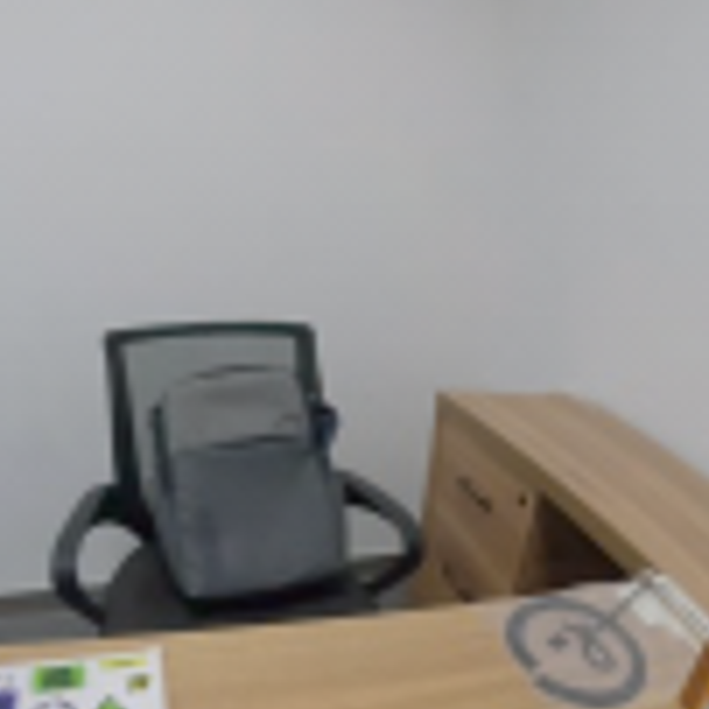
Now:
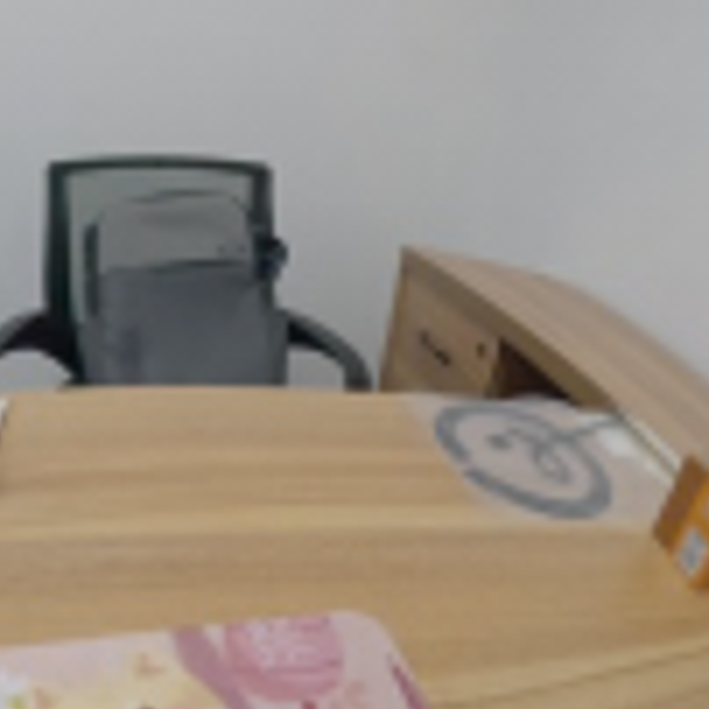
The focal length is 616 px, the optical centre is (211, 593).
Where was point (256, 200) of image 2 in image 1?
[303, 362]
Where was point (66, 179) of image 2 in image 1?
[123, 348]
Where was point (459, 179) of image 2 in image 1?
[478, 303]
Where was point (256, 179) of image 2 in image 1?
[300, 339]
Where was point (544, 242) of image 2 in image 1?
[560, 357]
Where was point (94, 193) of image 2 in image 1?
[153, 365]
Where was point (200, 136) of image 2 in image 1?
[236, 288]
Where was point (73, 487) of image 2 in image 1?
out of view
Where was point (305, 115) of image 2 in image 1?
[332, 258]
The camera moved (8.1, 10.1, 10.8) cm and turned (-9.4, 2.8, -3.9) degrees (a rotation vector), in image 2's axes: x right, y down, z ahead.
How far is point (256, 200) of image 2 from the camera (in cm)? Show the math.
In image 1: (303, 362)
Lens distortion: too large to triangulate
Depth by eye ≈ 96.7 cm
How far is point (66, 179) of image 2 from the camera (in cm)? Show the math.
In image 1: (123, 348)
Lens distortion: too large to triangulate
Depth by eye ≈ 90.2 cm
